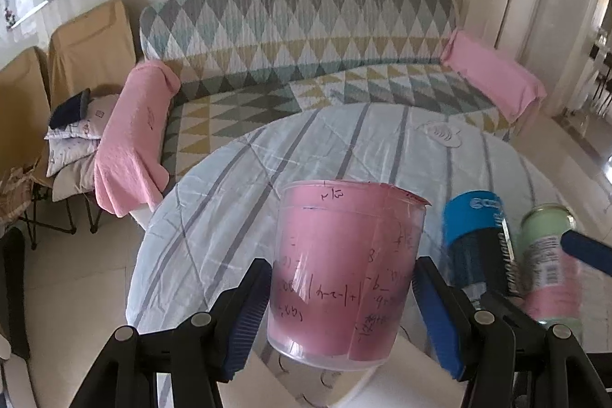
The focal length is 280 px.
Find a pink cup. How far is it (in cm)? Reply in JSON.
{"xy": [347, 241], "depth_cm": 9.3}
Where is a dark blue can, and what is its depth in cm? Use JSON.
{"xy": [477, 239], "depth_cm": 21.3}
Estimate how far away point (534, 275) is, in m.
0.204
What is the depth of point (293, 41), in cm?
107.5
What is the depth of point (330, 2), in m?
1.043
